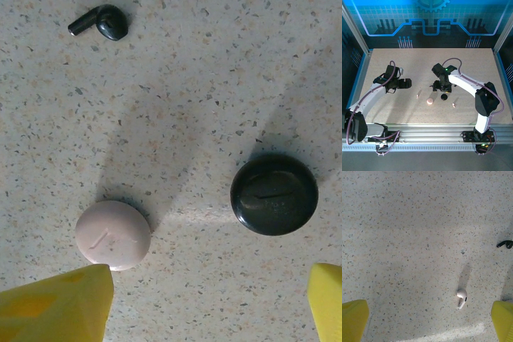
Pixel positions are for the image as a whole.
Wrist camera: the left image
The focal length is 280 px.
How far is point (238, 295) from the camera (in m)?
0.205
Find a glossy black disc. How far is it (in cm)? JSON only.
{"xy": [274, 194], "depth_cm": 15.3}
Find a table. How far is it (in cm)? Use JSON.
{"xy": [262, 85], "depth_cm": 15.1}
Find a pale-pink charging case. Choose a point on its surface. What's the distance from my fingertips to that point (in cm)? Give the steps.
Where the fingertips would meet: pixel (209, 277), depth ≈ 9.3 cm
Pale-pink charging case: pixel (112, 235), depth ≈ 17.3 cm
Ahead = object depth - fingertip depth = 17.3 - 9.3 = 8.0 cm
Right of the fingertips ≈ -5.9 cm
Down from the fingertips ≈ 0.3 cm
Straight-line distance = √(ahead² + right² + down²) = √(8.0² + (-5.9)² + 0.3²) = 9.9 cm
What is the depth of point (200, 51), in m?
0.148
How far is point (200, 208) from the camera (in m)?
0.182
